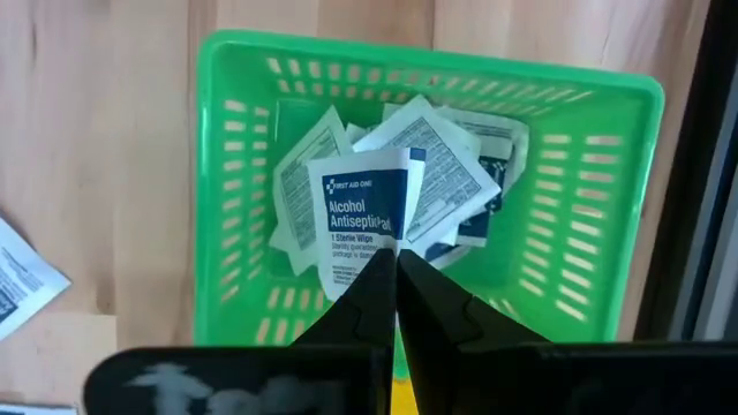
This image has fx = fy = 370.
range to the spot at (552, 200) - 17cm
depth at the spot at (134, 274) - 18cm
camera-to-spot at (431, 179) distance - 14cm
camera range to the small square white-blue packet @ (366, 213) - 12cm
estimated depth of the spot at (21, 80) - 16cm
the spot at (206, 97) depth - 11cm
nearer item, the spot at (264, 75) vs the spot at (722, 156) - the spot at (264, 75)
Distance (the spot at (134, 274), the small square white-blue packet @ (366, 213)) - 13cm
